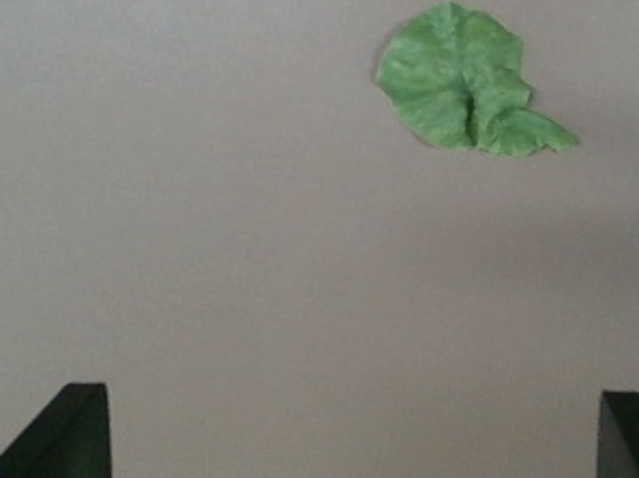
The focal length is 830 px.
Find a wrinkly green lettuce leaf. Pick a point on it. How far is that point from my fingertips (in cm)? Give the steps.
Where the fingertips would meet: pixel (355, 432), depth: about 16.4 cm
Wrinkly green lettuce leaf: pixel (455, 88), depth: about 60.2 cm
Ahead = object depth - fingertip depth = 60.2 - 16.4 = 43.8 cm
Right of the fingertips: about 4.5 cm
Down from the fingertips: about -8.4 cm
Total distance = sqrt(ahead^2 + right^2 + down^2) = sqrt(43.8^2 + 4.5^2 + (-8.4)^2) = 44.8 cm
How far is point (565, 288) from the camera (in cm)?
62.8
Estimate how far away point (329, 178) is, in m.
0.615
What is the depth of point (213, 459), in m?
0.641
